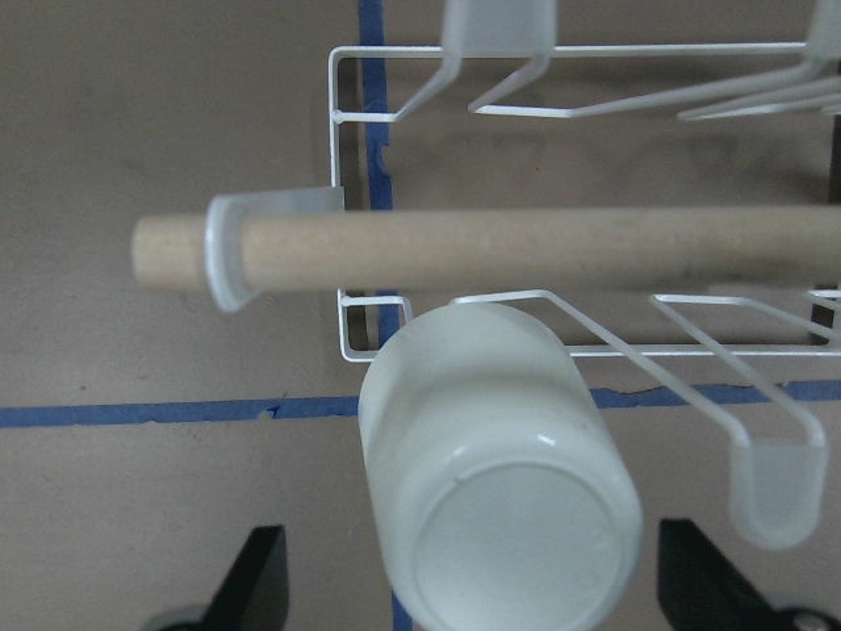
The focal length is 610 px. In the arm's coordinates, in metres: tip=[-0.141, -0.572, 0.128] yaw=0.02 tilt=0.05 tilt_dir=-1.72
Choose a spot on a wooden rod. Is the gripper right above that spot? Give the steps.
Wooden rod: at (599, 249)
Going straight down, the gripper lands at: (469, 539)
Offset right in the picture ≈ 0.020 m
Offset up in the picture ≈ 0.078 m
Picture right, in the arm's axes = (cos(yaw), sin(yaw)) = (cos(0.02), sin(0.02)) = (1.000, 0.020)
Picture up, in the arm's axes = (-sin(yaw), cos(yaw)) = (-0.020, 1.000)
Move = offset right * picture right + offset up * picture up = 0.020 * (1.000, 0.020) + 0.078 * (-0.020, 1.000) = (0.018, 0.078) m
Target = tip + move = (-0.141, -0.572) + (0.018, 0.078) = (-0.123, -0.494) m
Distance to move = sqrt(0.018^2 + 0.078^2) = 0.080 m
Lined up (within 0.02 m)? 0.080 >= 0.02, so no
